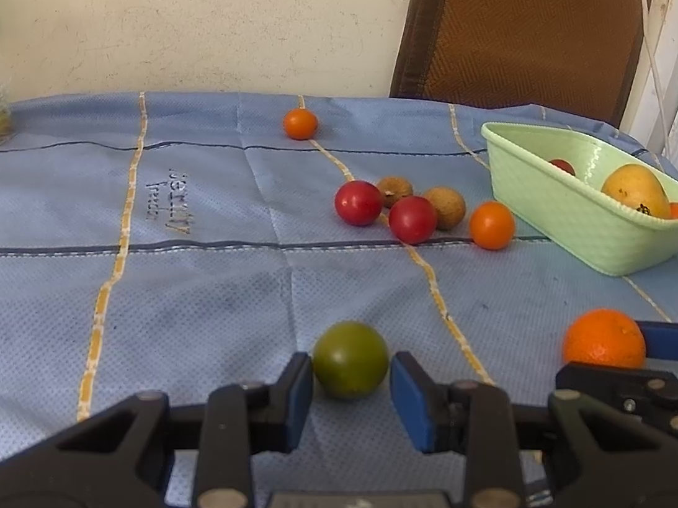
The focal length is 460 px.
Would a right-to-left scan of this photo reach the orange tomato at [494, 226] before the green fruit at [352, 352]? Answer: yes
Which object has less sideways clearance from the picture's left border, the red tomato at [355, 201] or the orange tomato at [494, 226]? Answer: the red tomato
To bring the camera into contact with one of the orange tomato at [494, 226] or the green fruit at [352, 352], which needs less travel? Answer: the green fruit
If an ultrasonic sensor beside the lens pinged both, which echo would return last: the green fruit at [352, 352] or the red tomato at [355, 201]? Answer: the red tomato
